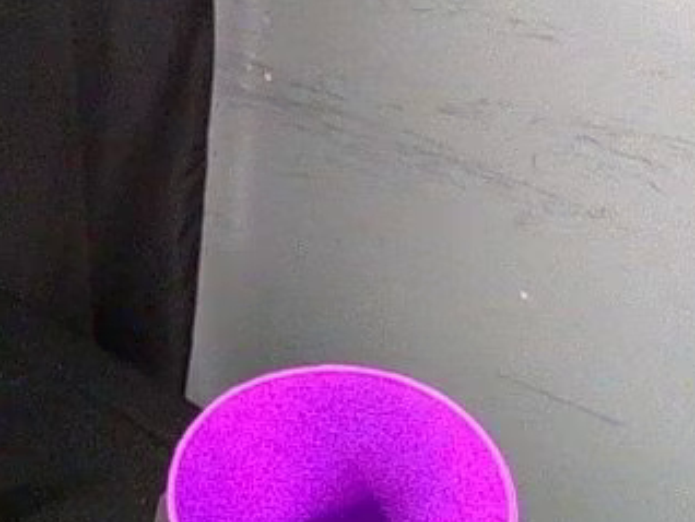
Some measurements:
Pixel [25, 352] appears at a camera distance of 70.1 cm.
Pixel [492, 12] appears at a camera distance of 74.3 cm.
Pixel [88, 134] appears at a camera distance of 92.0 cm.
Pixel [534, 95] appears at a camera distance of 74.6 cm.
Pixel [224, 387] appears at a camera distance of 110.1 cm.
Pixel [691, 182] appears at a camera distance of 69.5 cm.
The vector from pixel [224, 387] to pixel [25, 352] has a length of 42.3 cm.
